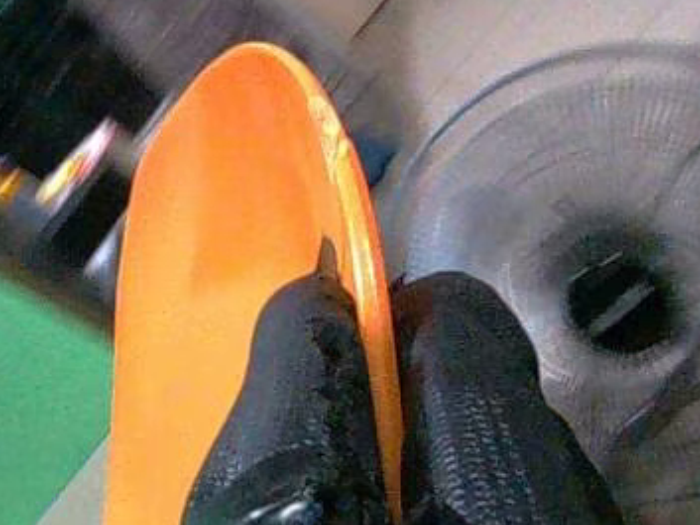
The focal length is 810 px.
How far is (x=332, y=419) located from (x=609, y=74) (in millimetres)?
777

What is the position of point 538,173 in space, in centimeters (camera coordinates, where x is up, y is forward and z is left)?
(8.7, 78.7, -18.2)

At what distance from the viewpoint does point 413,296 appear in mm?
85

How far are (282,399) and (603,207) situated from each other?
75.0 centimetres

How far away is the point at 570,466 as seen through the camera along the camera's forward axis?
0.068m

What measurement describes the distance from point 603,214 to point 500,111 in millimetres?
140

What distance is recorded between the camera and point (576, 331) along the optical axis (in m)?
0.835

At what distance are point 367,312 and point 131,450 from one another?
170 mm

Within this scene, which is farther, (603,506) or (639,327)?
(639,327)

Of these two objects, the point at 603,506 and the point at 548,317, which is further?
the point at 548,317

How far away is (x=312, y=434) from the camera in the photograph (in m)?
0.066

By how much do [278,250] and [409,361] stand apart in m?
0.087

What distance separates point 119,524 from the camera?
0.230 meters

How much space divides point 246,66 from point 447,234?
688 mm

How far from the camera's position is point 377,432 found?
0.231 ft

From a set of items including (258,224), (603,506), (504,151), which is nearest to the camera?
(603,506)

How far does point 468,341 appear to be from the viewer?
76 mm

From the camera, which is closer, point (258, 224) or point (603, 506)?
point (603, 506)

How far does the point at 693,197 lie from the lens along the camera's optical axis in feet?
2.536

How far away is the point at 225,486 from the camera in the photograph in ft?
0.215

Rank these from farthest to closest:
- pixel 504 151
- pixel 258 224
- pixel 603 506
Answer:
pixel 504 151
pixel 258 224
pixel 603 506

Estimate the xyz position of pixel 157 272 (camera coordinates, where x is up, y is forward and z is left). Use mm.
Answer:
(-3, 219, 53)

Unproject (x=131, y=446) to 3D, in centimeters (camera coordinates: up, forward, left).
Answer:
(-5.3, 23.1, 6.3)
